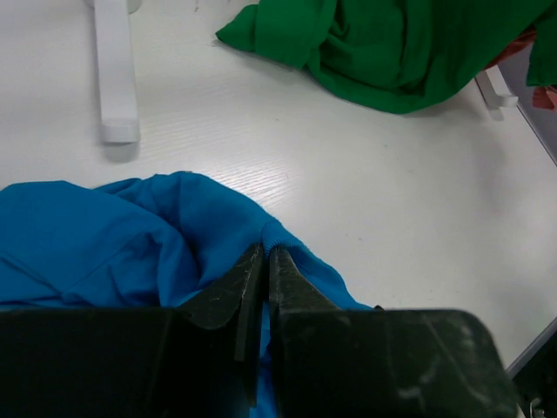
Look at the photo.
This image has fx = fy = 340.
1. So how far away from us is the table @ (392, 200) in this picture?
Around 38.8 cm.
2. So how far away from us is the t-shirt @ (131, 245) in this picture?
Around 23.8 cm.
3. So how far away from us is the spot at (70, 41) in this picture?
Around 31.3 cm.
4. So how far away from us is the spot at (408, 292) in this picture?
Around 35.3 cm.
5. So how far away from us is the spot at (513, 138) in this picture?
Around 52.0 cm.
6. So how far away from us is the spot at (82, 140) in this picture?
Around 28.6 cm.
